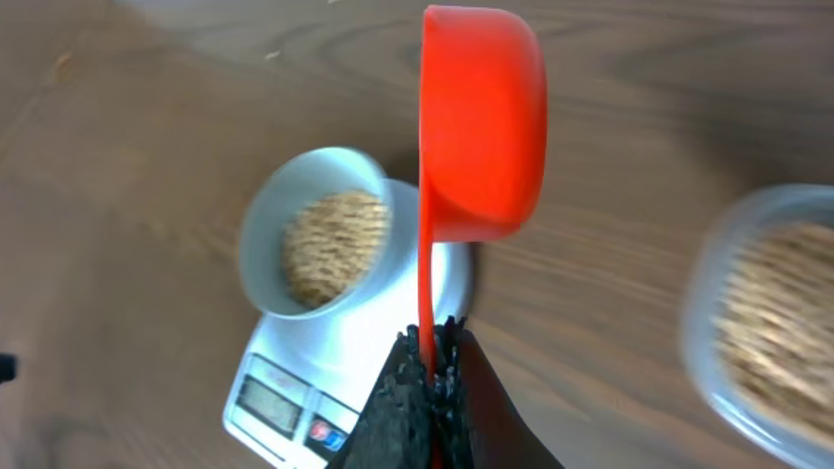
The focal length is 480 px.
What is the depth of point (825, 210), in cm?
21.1
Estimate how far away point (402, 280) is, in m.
0.32
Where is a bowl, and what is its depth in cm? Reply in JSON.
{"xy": [327, 170], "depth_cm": 34.8}
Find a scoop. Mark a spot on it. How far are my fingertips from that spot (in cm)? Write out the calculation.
Where the fingertips would meet: at (421, 377), depth ≈ 9.5 cm
Scoop: at (482, 79), depth ≈ 9.6 cm
Ahead = object depth − fingertip depth = 9.6 − 9.5 = 0.1 cm
Right of the fingertips ≈ 1.3 cm
Down from the fingertips ≈ -6.0 cm
Distance = √(ahead² + right² + down²) = √(0.1² + 1.3² + (-6.0)²) = 6.1 cm
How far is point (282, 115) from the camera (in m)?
0.51
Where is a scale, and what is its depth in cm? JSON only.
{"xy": [314, 359], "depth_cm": 32.9}
